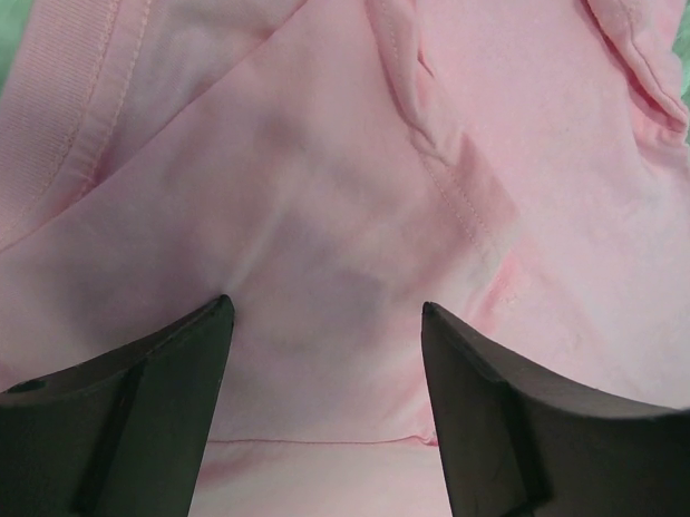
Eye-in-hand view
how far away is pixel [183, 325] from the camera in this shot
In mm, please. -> Pixel [183, 325] sits about 115 millimetres away.
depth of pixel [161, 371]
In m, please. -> Maybe 0.095 metres.
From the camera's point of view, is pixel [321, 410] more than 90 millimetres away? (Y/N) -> Y
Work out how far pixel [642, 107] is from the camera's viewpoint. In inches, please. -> 9.2 inches from the camera.
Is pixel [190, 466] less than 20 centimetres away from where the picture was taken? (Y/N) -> Y
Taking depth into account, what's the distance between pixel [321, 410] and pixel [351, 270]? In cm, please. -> Close to 6.7 centimetres.
